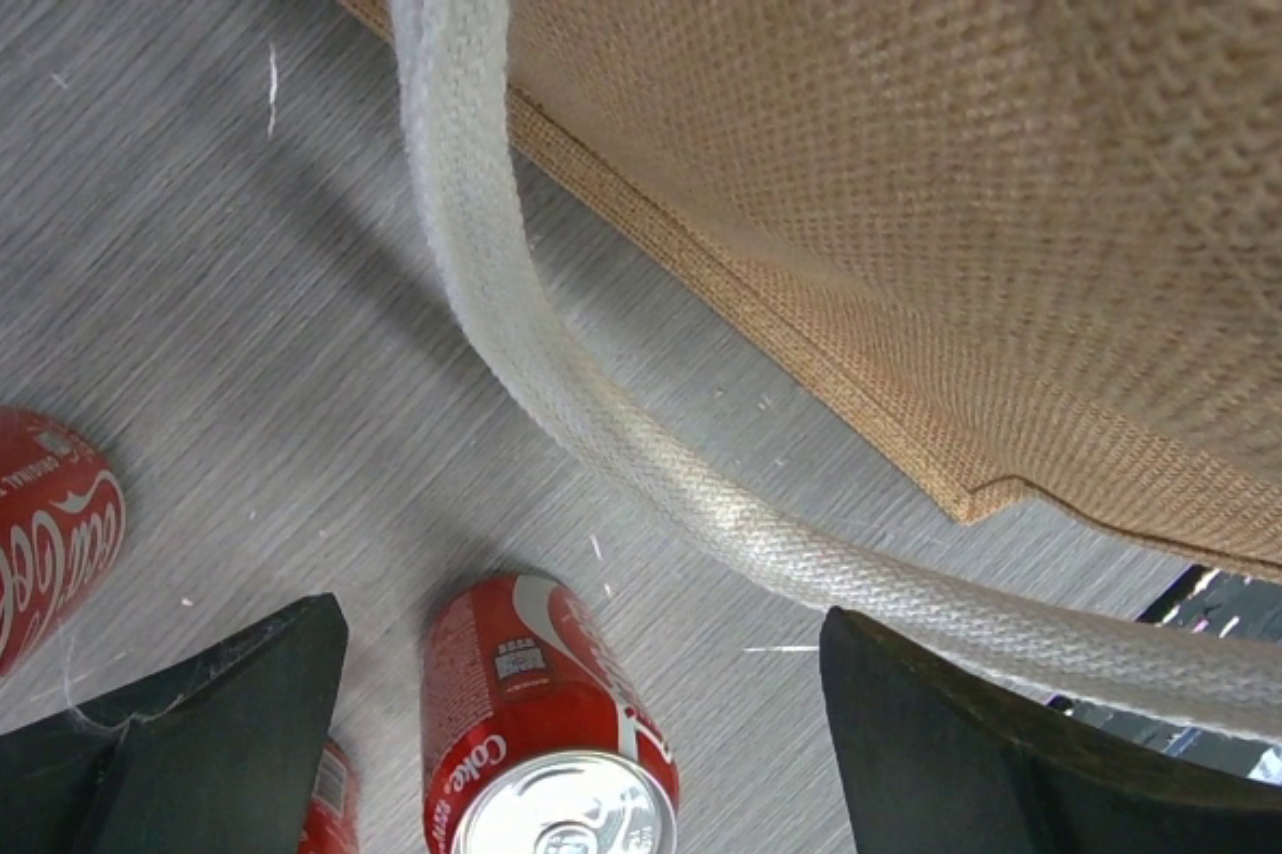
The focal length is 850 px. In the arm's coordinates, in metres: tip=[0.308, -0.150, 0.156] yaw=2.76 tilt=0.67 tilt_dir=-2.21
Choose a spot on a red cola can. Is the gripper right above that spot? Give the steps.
Red cola can: at (14, 509)
Where the gripper would land: (499, 474)
Error right in the picture ≈ -0.119 m
Error up in the picture ≈ 0.008 m, after correcting for the viewing angle (in raw pixels, the point is below the landing spot)
Picture right, in the arm's axes = (cos(yaw), sin(yaw)) = (cos(2.76), sin(2.76)) = (-0.928, 0.372)
Picture up, in the arm's axes = (-sin(yaw), cos(yaw)) = (-0.372, -0.928)
Move = error right × picture right + error up × picture up = -0.119 × (-0.928, 0.372) + 0.008 × (-0.372, -0.928) = (0.107, -0.052) m
Target = tip + move = (0.308, -0.150) + (0.107, -0.052) = (0.415, -0.202) m
Distance to move = √(0.107² + (-0.052)²) = 0.119 m
Lined up (within 0.02 m)? 0.119 ≥ 0.02, so no
